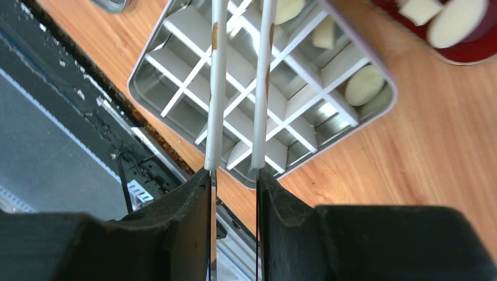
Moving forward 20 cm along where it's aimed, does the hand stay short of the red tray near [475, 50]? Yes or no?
no
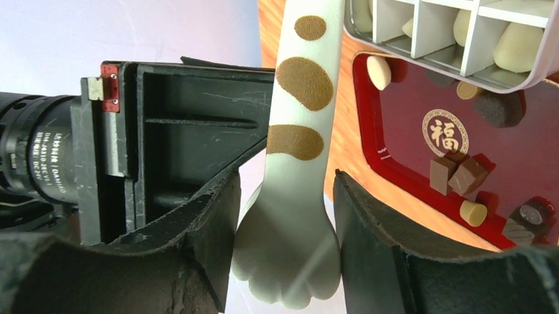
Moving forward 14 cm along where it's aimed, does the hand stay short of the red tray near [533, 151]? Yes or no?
no
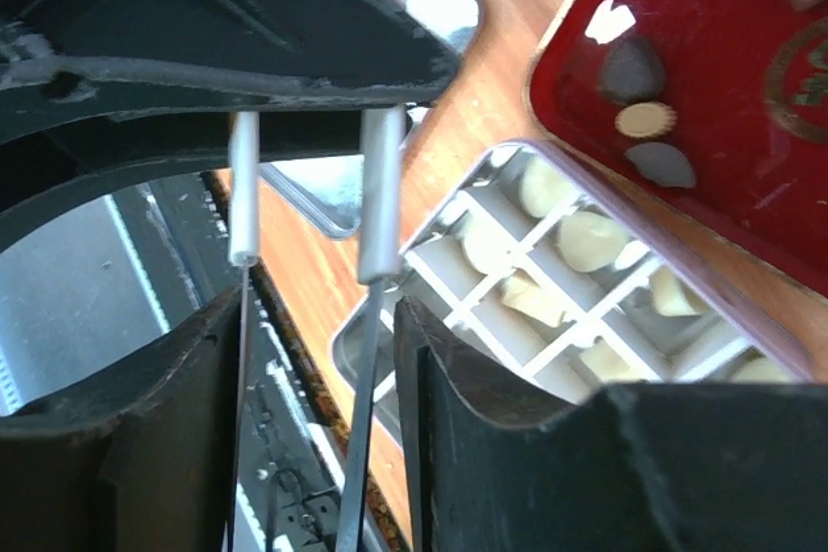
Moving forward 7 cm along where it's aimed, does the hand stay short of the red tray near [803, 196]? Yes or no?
yes
